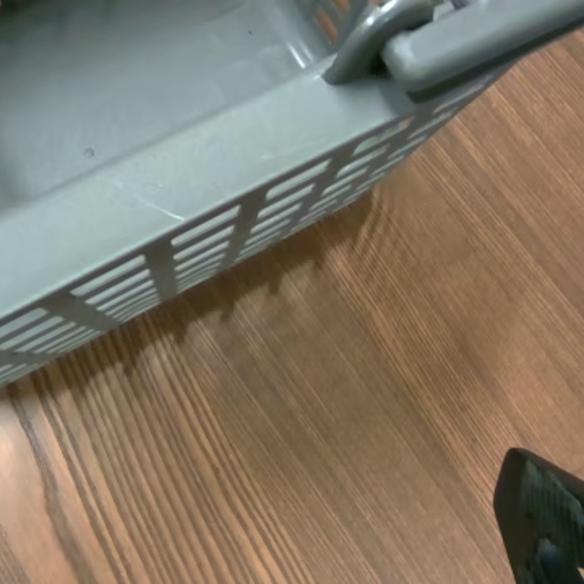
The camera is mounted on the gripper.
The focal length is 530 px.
The grey basket near (15, 171) closer than 20 centimeters to the fingertips?
Answer:
No
